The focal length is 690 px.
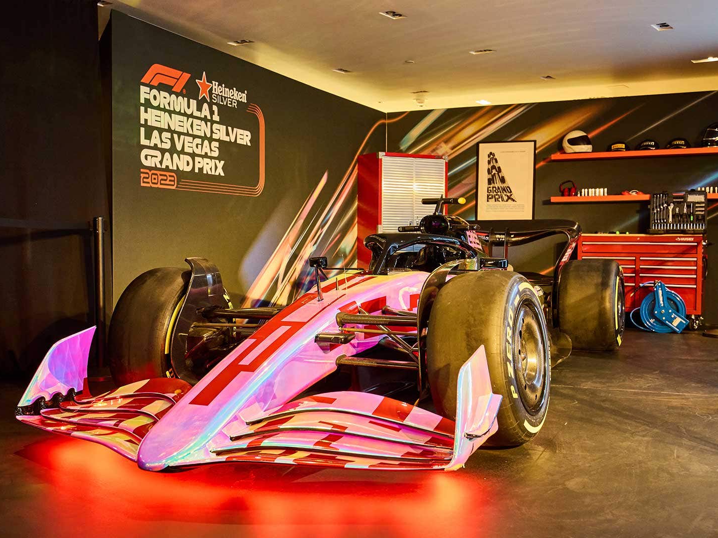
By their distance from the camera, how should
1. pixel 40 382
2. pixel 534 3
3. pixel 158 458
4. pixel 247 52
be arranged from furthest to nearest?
pixel 247 52, pixel 534 3, pixel 40 382, pixel 158 458

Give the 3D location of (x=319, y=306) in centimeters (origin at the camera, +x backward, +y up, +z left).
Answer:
(-310, -17, 18)

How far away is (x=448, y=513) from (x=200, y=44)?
5.52 meters

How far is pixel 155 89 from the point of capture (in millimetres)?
5947

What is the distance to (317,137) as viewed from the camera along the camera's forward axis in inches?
341

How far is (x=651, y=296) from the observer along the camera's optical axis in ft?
25.1

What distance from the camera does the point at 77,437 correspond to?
231 centimetres

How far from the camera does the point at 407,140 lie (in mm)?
10179

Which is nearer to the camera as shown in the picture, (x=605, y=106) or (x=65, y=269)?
(x=65, y=269)

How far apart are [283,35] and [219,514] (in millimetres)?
5399

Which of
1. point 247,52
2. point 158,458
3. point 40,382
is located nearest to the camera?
point 158,458

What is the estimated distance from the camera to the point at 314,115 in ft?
28.2

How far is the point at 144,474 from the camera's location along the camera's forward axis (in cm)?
262

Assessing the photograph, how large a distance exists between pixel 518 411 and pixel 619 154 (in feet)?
22.6

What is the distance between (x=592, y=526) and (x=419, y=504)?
0.55 meters

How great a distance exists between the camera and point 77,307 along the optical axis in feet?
17.4

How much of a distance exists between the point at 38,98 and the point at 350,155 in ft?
16.5

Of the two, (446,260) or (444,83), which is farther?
(444,83)

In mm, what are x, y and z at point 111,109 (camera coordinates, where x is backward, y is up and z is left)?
(-5519, 1290, 1994)

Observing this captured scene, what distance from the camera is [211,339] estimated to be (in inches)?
136

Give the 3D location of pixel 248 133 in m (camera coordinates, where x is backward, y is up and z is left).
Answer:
(-7.24, 1.43, 1.16)

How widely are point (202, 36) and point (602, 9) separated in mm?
3622
